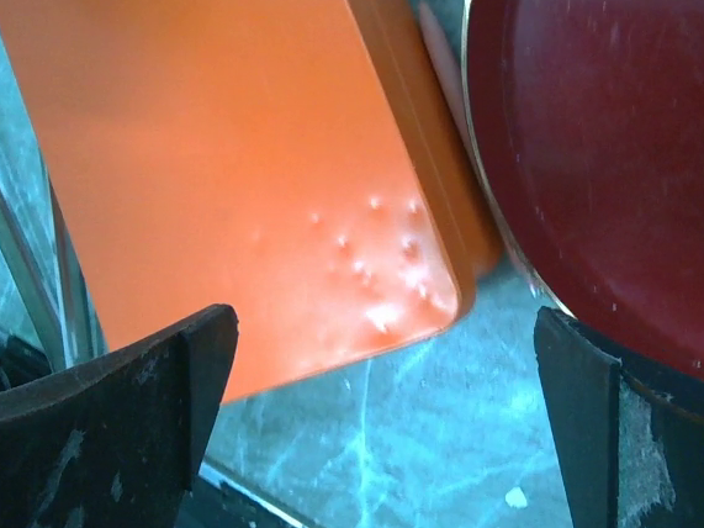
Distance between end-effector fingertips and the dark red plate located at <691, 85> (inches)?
6.1
